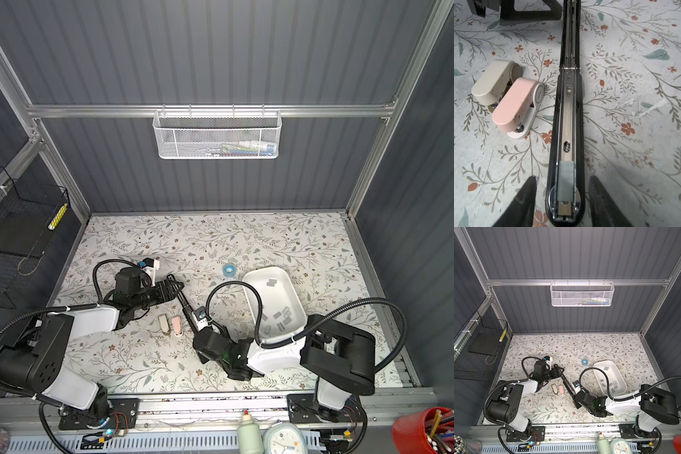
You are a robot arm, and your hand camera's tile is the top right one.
Q1. What lateral offset separates the beige mini stapler at column 494, row 80 from the gripper's fingertips?
A1. 72 mm left

Q2. Determine the vertical component, in the gripper camera image, of the pink mini stapler at column 515, row 104's offset from the gripper's pointing line.
A2. 36 mm up

Q3. In which lateral direction, left or right, does the pink mini stapler at column 515, row 104 sit relative to the gripper?
A3. Left

Q4. Report the depth value at the beige mini stapler at column 494, row 80.
A4. Approx. 138 mm

Q5. quick one: wrist camera frame, up or down for the fingers to point at the beige mini stapler at column 494, row 80
A5. Up

